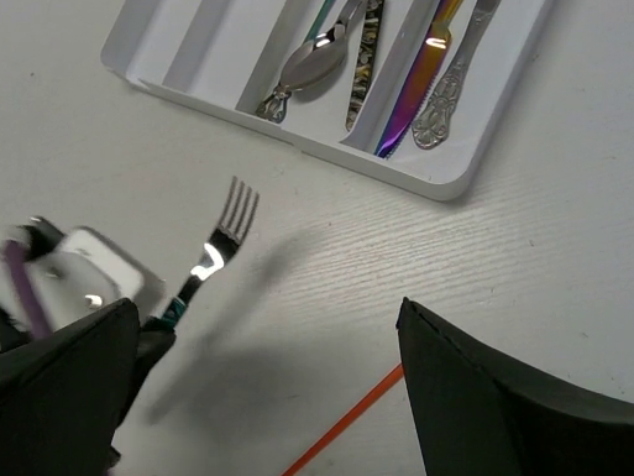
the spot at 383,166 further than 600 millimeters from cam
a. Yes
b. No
b
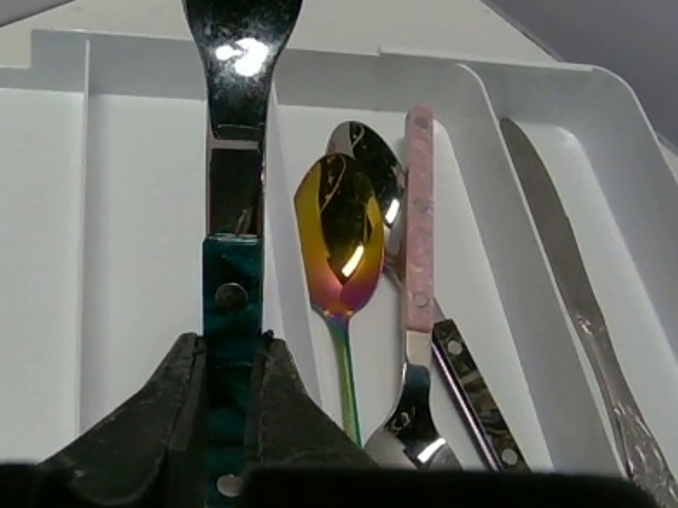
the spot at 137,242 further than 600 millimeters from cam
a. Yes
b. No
b
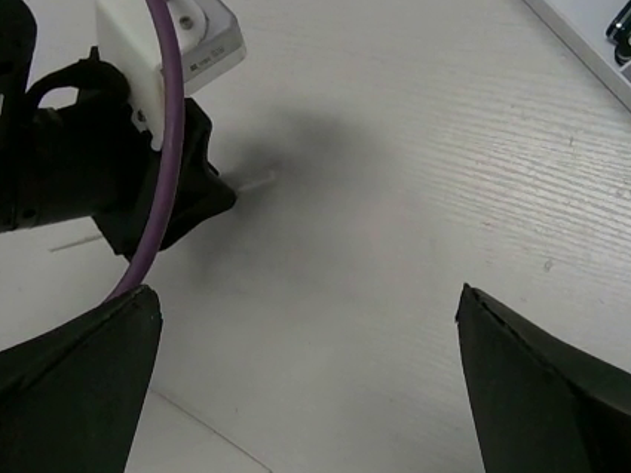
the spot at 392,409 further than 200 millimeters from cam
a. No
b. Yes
b
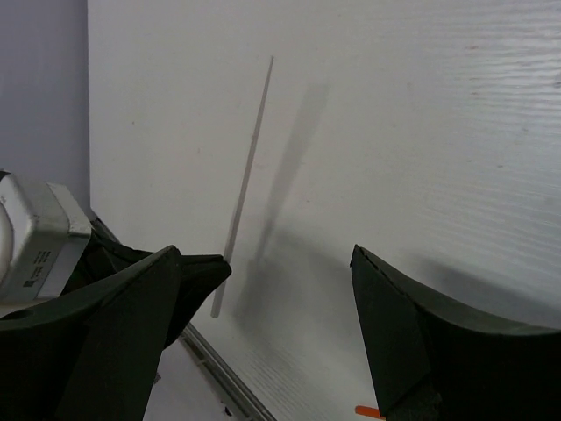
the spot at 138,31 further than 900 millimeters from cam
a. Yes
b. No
b
